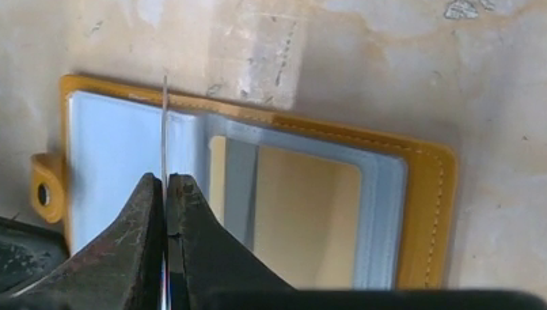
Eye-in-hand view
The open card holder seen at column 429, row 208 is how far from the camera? approximately 17.7 cm
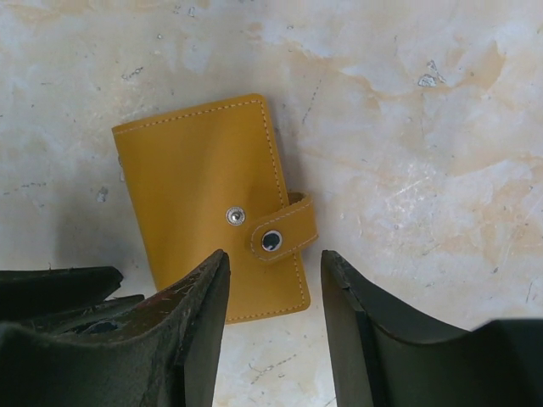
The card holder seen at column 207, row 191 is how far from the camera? approximately 17.4 cm
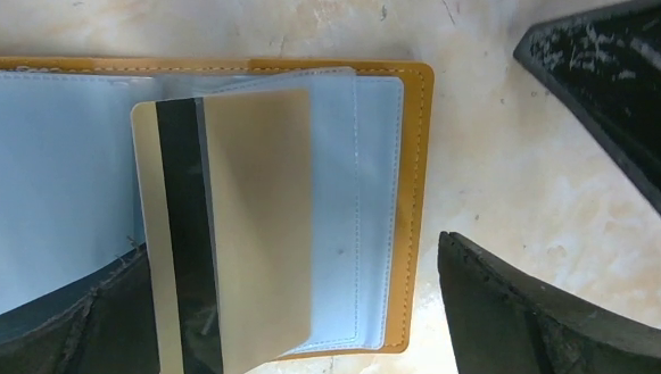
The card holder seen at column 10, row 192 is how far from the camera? approximately 12.8 cm
